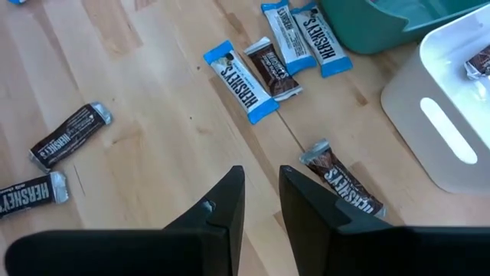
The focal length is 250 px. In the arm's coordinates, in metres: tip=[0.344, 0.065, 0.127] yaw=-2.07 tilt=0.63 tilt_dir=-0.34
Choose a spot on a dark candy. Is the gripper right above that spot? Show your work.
Dark candy: pixel (478, 62)
Going straight down, the gripper lands at: (270, 193)
Gap right in the picture ≈ 0.206 m
Gap up in the picture ≈ 0.126 m
Picture right, in the arm's axes = (cos(yaw), sin(yaw)) = (cos(-2.07), sin(-2.07)) = (-0.479, -0.878)
Picture up, in the arm's axes = (-sin(yaw), cos(yaw)) = (0.878, -0.479)
Move = gap right × picture right + gap up × picture up = 0.206 × (-0.479, -0.878) + 0.126 × (0.878, -0.479) = (0.012, -0.241) m
Target = tip + move = (0.344, 0.065) + (0.012, -0.241) = (0.356, -0.176) m
Length of the move = √(0.012² + (-0.241)²) = 0.241 m
Lined up (within 0.02 m)? 0.241 ≥ 0.02, so no
